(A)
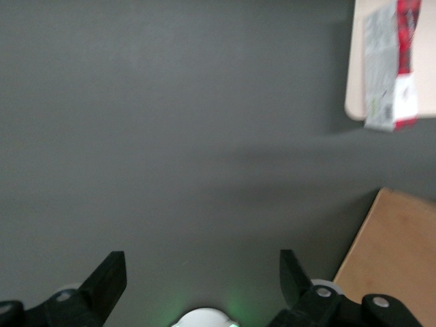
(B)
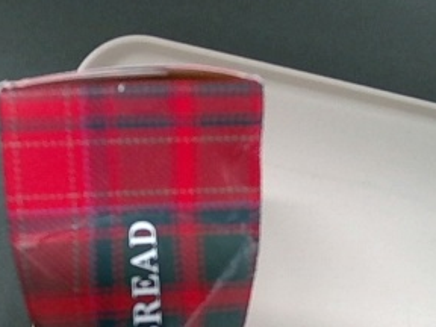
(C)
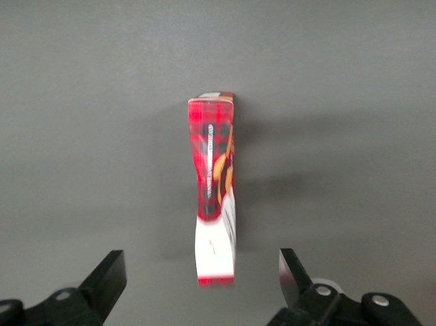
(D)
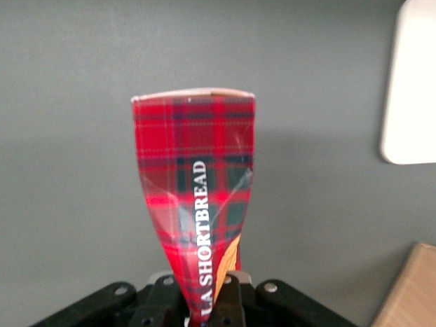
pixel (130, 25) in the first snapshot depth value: 50cm
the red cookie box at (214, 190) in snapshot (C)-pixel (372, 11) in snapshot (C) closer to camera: the red cookie box at (214, 190) in snapshot (C)
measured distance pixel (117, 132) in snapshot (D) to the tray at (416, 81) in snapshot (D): 48cm
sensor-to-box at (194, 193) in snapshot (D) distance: 9cm
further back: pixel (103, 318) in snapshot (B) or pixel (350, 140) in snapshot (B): pixel (350, 140) in snapshot (B)
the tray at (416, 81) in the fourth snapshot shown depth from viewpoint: 43cm
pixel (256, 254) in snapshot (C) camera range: 39cm
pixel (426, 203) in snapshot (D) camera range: 50cm
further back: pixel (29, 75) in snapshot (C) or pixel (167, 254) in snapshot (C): pixel (167, 254) in snapshot (C)
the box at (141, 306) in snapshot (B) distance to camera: 9cm
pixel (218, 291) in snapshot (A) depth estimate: 68cm
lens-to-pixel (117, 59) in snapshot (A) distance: 51cm
